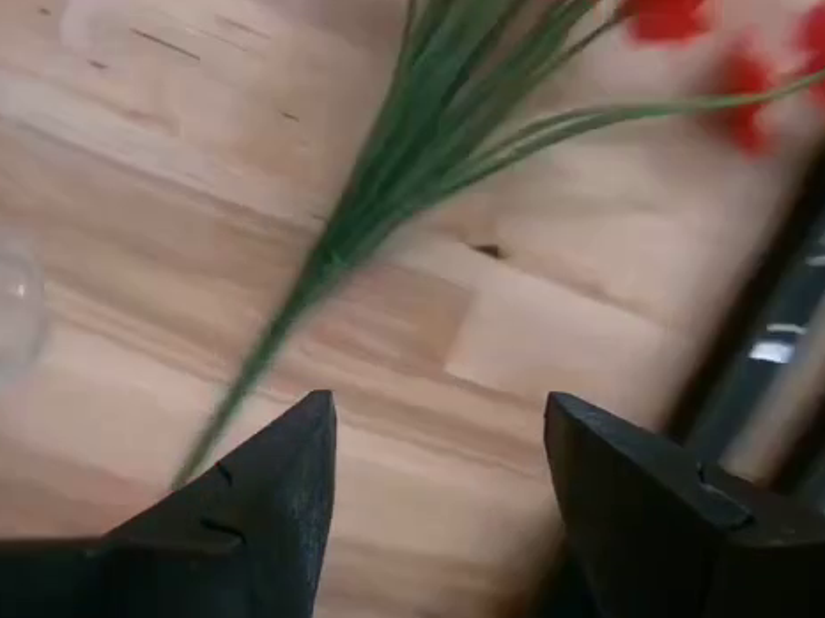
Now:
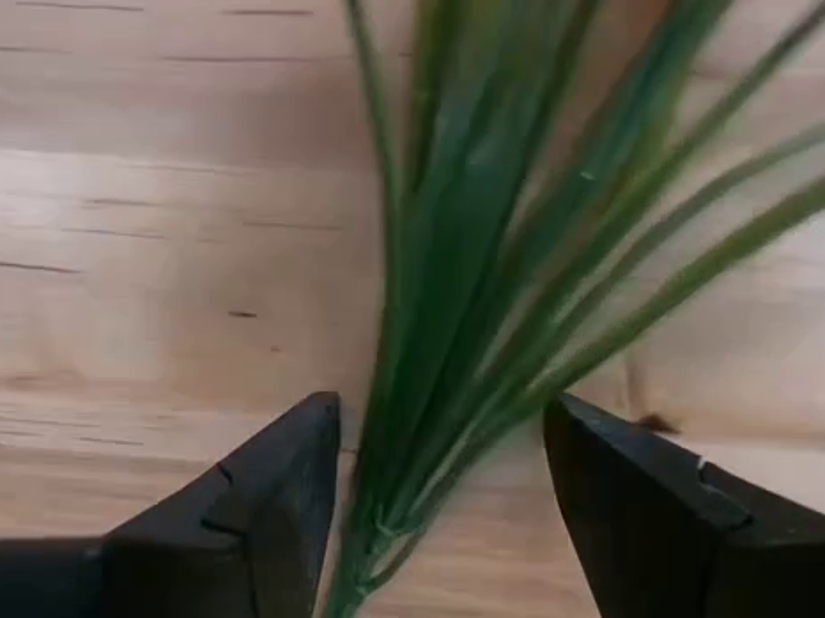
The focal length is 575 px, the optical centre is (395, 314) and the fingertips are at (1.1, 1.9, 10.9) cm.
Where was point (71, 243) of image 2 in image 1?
[200, 39]
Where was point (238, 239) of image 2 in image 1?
[301, 71]
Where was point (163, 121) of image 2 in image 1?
out of view
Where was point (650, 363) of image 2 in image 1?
[501, 214]
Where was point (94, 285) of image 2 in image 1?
[205, 70]
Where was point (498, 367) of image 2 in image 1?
[426, 177]
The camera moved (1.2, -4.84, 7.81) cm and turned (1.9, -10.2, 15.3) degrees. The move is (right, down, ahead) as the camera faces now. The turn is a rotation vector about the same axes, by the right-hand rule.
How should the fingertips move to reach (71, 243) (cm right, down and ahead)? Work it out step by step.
In image 1: (200, 39)
Lens distortion: small
With the camera's turn undone = (200, 39) rotated by (-1.9, 10.2, -15.3) degrees = (252, 119)
Parallax in x = 252 - 71 = 181 px
Pixels from centre = 252 - 395 = -143 px
Depth = (focal length × move right - pixels from centre × move ahead) / parallax = (575 × 1.2 - (-143) × 7.81) / 181 = (690 - (-1116.83)) / 181 = 1806.83 / 181 = 10.0 cm
Right of the camera = (x - centre x) × depth / focal length = (71 - 395) × 10.0 / 575 = -5.6 cm
Down from the camera = (y - centre y) × depth / focal length = (243 - 314) × 10.0 / 575 = -1.2 cm
Offset = (right, down, depth) - fingertips = (-5.6, -1.2, 10.0) - (1.1, 1.9, 10.9) = (-6.7, -3.1, -0.9) cm
Is that point where the fingertips would close? no
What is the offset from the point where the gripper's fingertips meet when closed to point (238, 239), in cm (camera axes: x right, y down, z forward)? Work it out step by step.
In image 1: (301, 71)
Lens distortion: small
With the camera's turn undone = (301, 71) rotated by (-1.9, 10.2, -15.3) degrees = (348, 117)
Parallax in y = 117 - 239 = -122 px
Pixels from centre = 117 - 314 = -197 px
Depth = (focal length × move down - pixels from centre × move ahead) / parallax = (575 × (-4.84) - (-197) × 7.81) / (-122) = (-2783 - (-1538.57)) / (-122) = -1244.43 / (-122) = 10.2 cm
Right of the camera = (x - centre x) × depth / focal length = (238 - 395) × 10.2 / 575 = -2.8 cm
Down from the camera = (y - centre y) × depth / focal length = (239 - 314) × 10.2 / 575 = -1.3 cm
Offset = (right, down, depth) - fingertips = (-2.8, -1.3, 10.2) - (1.1, 1.9, 10.9) = (-3.9, -3.2, -0.7) cm
Is that point where the fingertips would close? no
